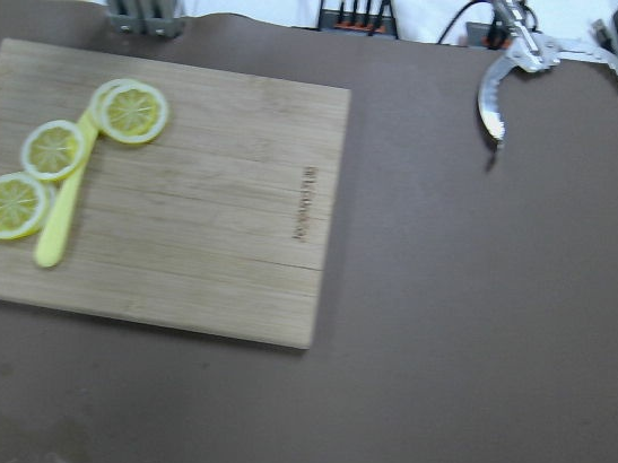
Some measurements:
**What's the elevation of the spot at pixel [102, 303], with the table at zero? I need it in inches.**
~0.6 inches

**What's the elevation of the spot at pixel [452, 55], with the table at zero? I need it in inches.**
~0.0 inches

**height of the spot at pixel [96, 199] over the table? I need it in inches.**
~0.6 inches

